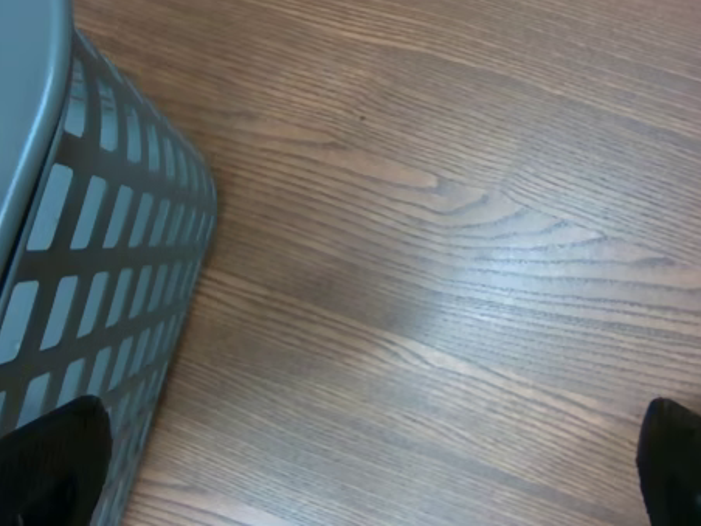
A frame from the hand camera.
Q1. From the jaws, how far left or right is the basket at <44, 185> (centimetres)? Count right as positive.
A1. -8.9

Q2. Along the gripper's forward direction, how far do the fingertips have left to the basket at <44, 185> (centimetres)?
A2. 6.1

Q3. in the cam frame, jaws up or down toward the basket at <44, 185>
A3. up

